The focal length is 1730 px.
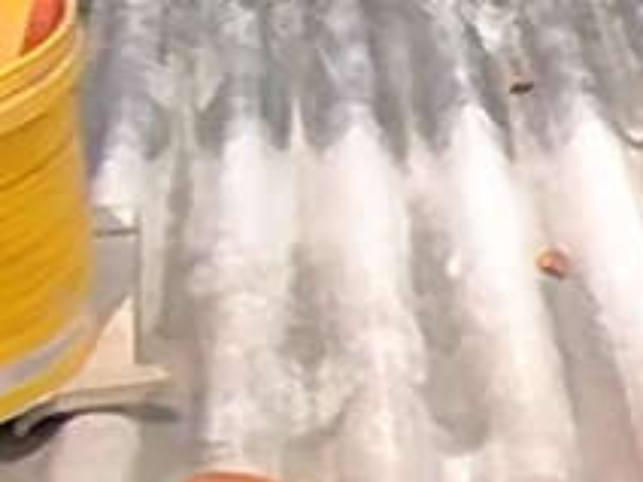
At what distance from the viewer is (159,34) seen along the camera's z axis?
122.2cm

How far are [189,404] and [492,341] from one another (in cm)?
16.6

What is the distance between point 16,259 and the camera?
0.829 meters

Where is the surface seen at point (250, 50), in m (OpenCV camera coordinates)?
(-0.048, -0.131, 1.199)

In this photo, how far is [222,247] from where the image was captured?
0.998m

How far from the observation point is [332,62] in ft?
3.876

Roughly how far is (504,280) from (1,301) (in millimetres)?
301

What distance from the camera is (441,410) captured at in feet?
2.937

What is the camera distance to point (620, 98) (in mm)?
1148

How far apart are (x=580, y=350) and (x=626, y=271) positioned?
0.247ft

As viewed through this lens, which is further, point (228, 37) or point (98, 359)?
point (228, 37)

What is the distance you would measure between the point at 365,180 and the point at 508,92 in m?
0.137

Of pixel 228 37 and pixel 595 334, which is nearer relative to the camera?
pixel 595 334

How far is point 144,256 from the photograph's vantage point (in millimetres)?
989

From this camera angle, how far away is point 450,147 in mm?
1105

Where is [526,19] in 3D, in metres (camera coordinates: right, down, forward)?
(0.147, -0.159, 1.236)

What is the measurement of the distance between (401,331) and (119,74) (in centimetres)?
33.2

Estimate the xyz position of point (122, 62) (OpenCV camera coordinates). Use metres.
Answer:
(-0.134, -0.121, 1.188)

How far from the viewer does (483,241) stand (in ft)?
3.356

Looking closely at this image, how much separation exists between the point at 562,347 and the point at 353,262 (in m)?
0.131
